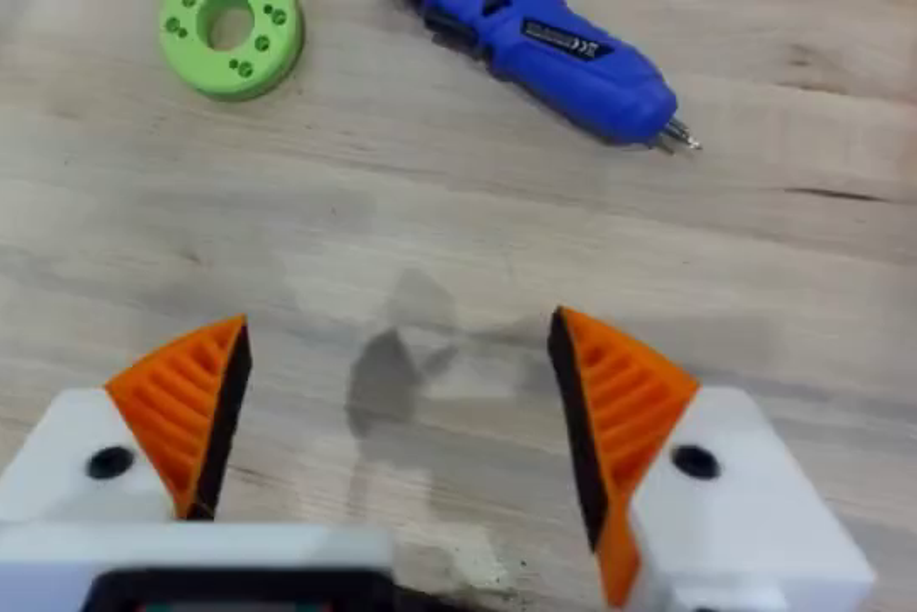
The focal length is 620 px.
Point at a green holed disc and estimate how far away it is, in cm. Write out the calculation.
Position in the image: (235, 73)
Edge pixels: (163, 50), (299, 50)
Size in the image = 299 − 163 = 136 px
Physical size ≈ 8.6 cm
Depth = focal length × physical size / size in the image = 620 × 8.6 / 136 = 39.2 cm
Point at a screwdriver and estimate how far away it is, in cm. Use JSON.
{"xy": [540, 45], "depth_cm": 34.9}
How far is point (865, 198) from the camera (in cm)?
36.2
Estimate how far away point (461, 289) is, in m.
0.385
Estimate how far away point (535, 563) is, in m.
0.373
